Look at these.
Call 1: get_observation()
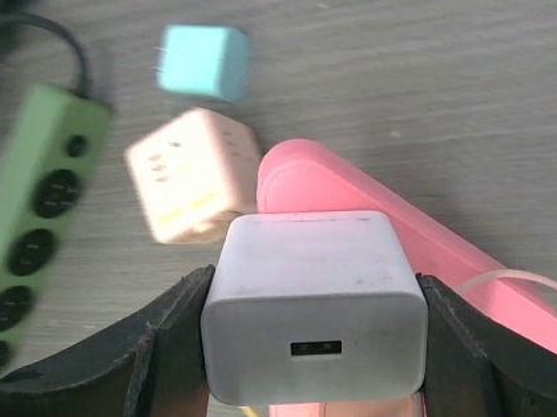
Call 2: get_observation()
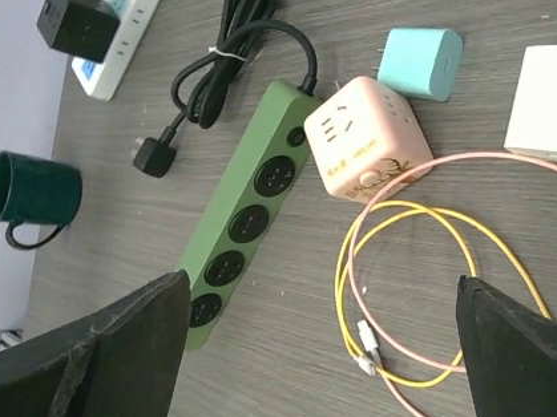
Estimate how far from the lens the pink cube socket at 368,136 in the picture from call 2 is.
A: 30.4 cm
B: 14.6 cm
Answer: A: 30.4 cm
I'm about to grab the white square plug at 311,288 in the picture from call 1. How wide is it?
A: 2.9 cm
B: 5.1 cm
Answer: B: 5.1 cm
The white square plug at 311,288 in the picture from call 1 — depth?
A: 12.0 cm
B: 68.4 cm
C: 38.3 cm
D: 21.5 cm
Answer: A: 12.0 cm
